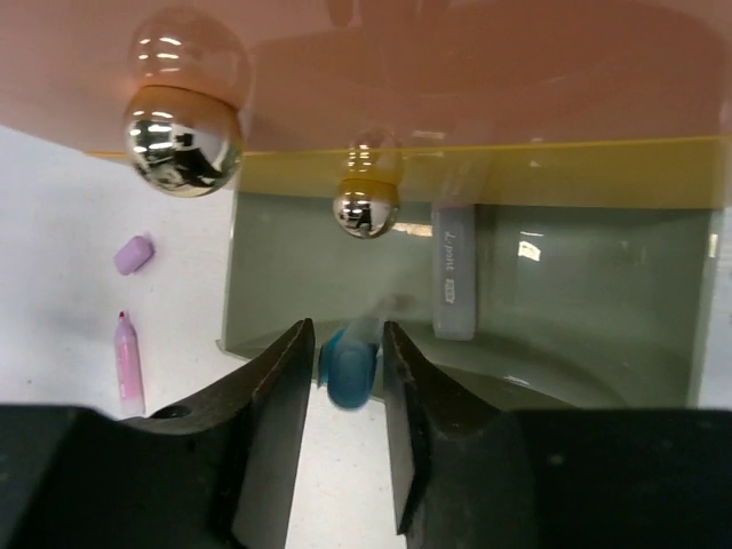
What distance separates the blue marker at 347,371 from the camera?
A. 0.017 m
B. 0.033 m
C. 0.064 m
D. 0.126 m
D

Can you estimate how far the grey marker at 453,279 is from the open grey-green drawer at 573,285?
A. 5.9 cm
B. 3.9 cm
A

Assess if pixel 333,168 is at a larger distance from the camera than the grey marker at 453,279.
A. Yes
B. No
B

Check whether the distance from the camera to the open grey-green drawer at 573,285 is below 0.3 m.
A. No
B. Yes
B

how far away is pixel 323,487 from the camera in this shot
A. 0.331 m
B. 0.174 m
A

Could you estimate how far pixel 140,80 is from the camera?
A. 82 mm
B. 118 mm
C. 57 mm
A

